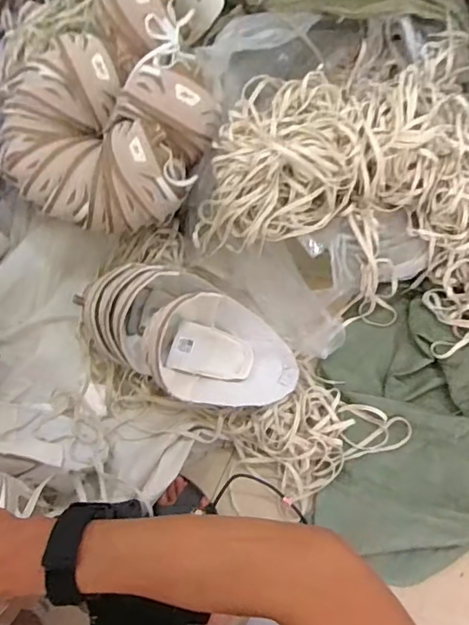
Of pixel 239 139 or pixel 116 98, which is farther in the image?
pixel 116 98

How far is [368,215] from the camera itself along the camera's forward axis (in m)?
0.767

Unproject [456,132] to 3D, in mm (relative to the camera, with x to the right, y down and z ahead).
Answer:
(332, -269, 749)

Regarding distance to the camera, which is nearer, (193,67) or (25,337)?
(193,67)

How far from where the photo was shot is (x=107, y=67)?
0.784 metres

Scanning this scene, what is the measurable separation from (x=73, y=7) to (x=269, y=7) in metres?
0.390

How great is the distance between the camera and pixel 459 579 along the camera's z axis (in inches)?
27.64

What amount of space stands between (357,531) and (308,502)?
81 mm

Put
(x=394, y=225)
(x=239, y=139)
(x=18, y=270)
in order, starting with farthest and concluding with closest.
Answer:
(x=18, y=270) → (x=394, y=225) → (x=239, y=139)

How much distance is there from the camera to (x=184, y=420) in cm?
79.0

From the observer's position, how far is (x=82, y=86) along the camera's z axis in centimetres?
78.3

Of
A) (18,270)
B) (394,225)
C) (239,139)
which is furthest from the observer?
(18,270)

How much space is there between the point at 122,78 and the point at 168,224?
0.241 m

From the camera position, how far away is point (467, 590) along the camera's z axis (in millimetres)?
692

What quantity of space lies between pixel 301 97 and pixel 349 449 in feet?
1.825

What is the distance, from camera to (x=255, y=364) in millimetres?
780

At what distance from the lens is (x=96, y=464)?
29.21 inches

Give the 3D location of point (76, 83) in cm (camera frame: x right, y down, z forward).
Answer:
(-25.0, -36.2, 78.5)

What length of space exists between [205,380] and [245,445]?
0.414 feet

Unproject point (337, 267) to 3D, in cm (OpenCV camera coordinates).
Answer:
(16.1, -7.0, 77.2)

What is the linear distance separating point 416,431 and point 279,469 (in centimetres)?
22.7

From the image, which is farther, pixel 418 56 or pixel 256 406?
pixel 418 56

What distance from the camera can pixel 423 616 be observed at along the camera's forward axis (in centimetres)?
68.4
